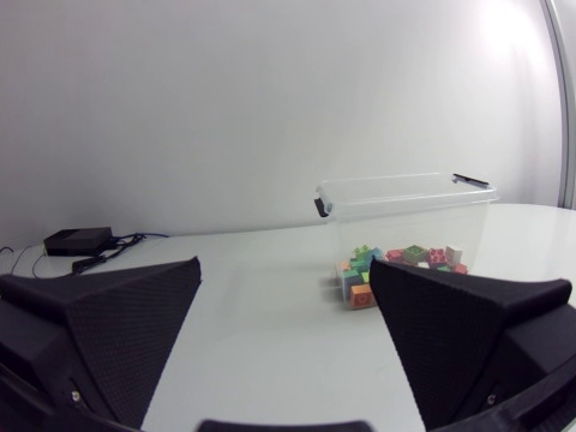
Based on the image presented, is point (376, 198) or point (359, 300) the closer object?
point (359, 300)

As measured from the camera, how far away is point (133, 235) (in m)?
0.750

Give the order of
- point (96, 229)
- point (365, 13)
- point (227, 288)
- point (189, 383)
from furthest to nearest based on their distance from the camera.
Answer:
1. point (96, 229)
2. point (365, 13)
3. point (227, 288)
4. point (189, 383)

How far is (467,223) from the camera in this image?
13.81 inches

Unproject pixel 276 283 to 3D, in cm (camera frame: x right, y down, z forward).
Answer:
(-2.1, 13.0, 50.8)

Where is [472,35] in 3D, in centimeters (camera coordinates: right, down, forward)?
(69.6, -65.2, 66.9)

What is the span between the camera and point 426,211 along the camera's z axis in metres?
0.328

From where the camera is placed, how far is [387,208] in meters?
0.329

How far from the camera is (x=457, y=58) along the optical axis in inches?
27.44

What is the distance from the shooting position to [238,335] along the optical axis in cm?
36.6

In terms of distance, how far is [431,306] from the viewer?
0.214 feet

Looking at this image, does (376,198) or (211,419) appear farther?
(376,198)

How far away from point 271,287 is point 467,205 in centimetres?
36.2

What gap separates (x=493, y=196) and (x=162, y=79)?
85.4 centimetres

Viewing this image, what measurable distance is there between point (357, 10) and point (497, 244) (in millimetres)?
778

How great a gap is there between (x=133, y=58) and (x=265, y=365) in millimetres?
877

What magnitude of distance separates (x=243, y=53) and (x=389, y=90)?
452 mm

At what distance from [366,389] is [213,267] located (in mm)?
430

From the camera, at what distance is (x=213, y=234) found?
0.802 m

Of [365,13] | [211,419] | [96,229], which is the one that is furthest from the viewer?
[96,229]

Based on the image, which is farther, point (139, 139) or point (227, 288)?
point (139, 139)

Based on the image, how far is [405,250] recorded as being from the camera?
1.217 ft

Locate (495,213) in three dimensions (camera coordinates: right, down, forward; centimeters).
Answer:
(69.5, 0.5, 72.2)
